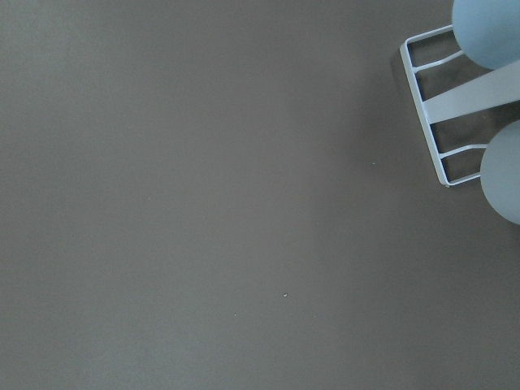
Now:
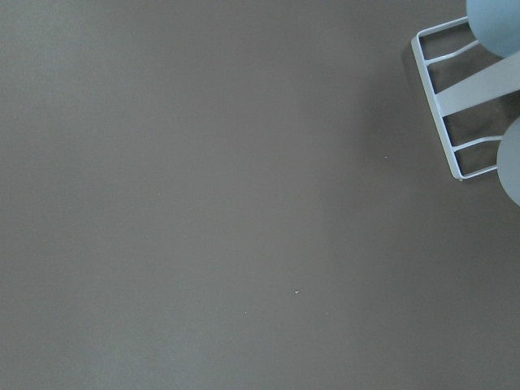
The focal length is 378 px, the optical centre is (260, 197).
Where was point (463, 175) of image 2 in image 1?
[449, 182]
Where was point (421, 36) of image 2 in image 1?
[409, 43]
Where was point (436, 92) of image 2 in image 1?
[424, 99]
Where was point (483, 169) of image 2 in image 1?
[469, 176]
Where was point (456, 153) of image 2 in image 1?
[442, 159]
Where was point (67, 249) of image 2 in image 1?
[58, 253]
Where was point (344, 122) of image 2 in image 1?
[333, 128]
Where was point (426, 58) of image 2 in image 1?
[414, 65]
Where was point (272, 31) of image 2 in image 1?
[262, 36]
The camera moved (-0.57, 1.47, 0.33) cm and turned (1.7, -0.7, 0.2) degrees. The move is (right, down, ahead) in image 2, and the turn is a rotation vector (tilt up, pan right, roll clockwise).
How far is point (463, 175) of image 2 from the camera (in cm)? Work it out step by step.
Same point in image 1: (449, 182)
Lens distortion: small
Corrected for the turn = (449, 182) rotated by (-1.7, 0.7, -0.2) degrees = (455, 192)
Parallax in y = 192 - 175 = 17 px
Pixels from centre = 192 - 197 = -5 px
Depth = (focal length · move down - pixels from centre · move ahead) / parallax = (378 · 1.47 - (-5) · 0.33) / 17 = (555.66 - (-1.65)) / 17 = 557.31 / 17 = 32.8 cm
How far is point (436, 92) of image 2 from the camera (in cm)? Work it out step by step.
Same point in image 1: (424, 99)
Lens distortion: small
Corrected for the turn = (424, 99) rotated by (-1.7, 0.7, -0.2) degrees = (428, 110)
Parallax in y = 110 - 92 = 18 px
Pixels from centre = 110 - 197 = -87 px
Depth = (focal length · move down - pixels from centre · move ahead) / parallax = (378 · 1.47 - (-87) · 0.33) / 18 = (555.66 - (-28.71)) / 18 = 584.37 / 18 = 32.5 cm
